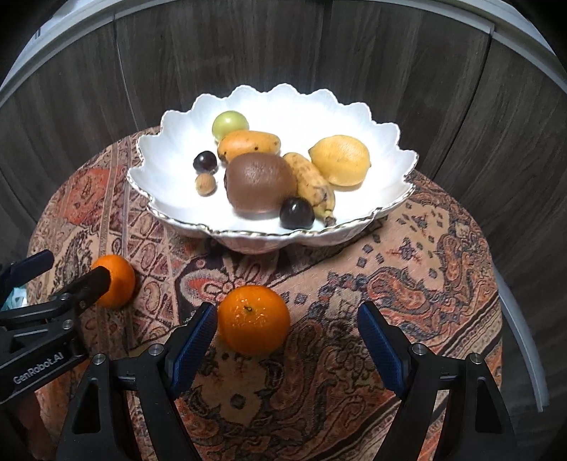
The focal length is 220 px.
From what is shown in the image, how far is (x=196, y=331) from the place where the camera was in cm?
8.4

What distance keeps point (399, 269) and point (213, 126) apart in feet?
0.864

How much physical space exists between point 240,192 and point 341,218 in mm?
91

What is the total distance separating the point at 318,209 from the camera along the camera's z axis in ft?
0.600

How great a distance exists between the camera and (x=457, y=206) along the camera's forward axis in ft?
0.768

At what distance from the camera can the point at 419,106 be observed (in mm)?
269

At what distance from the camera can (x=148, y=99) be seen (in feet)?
1.080

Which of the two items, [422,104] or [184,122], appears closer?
[184,122]

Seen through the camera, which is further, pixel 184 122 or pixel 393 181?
pixel 184 122

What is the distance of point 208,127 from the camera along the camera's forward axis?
0.262m

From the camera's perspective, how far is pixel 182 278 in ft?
0.546

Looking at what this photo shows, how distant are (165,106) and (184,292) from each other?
16.19 inches

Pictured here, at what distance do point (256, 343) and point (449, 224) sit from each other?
254mm

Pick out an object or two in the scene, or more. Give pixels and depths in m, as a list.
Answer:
- bowl [262, 238]: 0.114 m

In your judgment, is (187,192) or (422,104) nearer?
(187,192)

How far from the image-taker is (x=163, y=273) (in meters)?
0.167

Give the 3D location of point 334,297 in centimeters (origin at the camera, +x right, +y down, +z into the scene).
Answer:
(4.0, 5.1, 16.2)

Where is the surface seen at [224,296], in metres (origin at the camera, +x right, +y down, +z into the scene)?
(-0.046, 0.051, 0.160)
